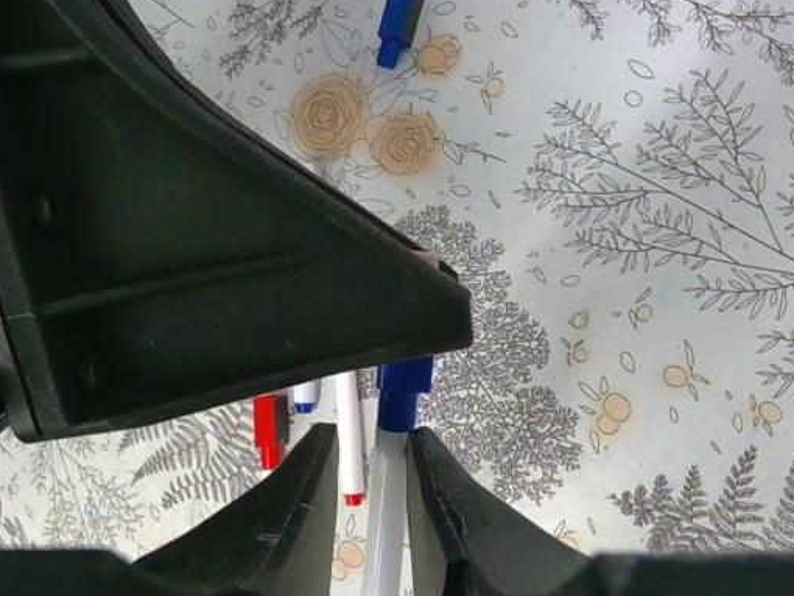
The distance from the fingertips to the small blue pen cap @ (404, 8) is 20.9 centimetres.
